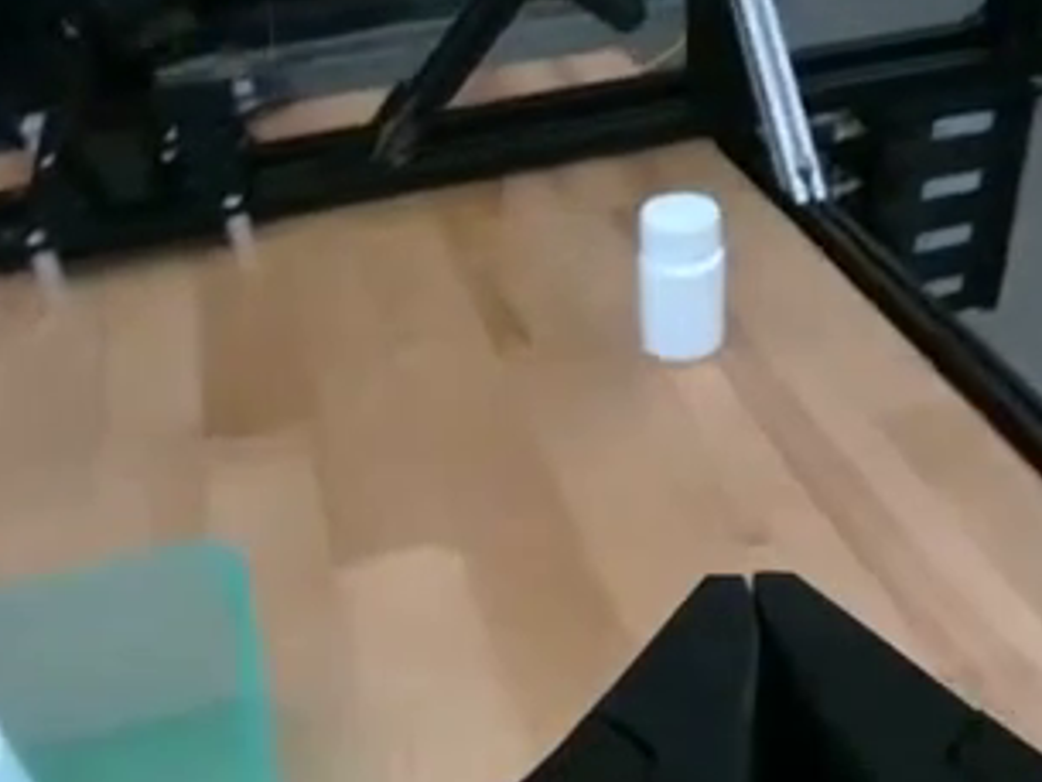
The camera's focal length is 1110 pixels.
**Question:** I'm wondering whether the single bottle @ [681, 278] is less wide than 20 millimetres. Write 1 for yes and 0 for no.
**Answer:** 0

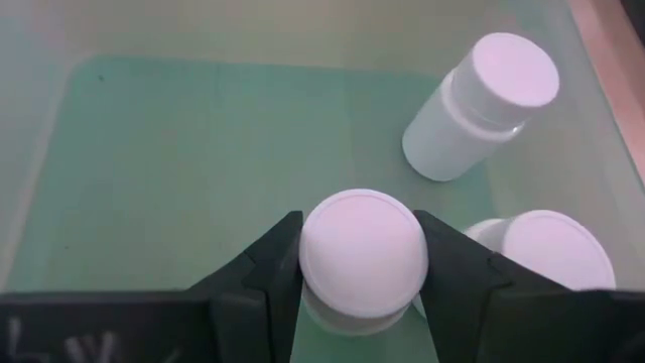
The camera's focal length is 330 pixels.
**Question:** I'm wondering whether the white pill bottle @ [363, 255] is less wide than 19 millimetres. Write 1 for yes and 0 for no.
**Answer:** 0

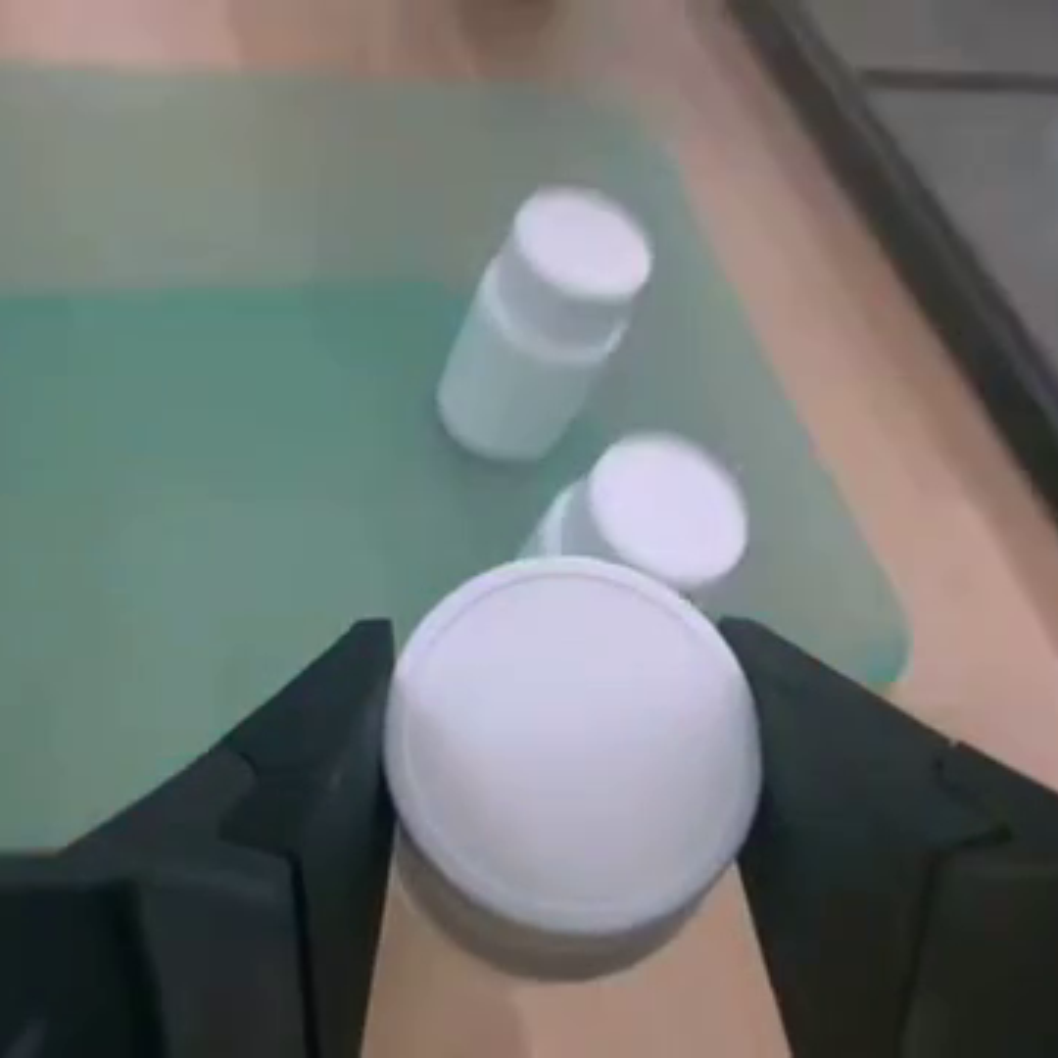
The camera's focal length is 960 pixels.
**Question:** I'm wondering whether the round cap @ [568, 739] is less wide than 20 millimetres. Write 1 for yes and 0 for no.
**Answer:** 0

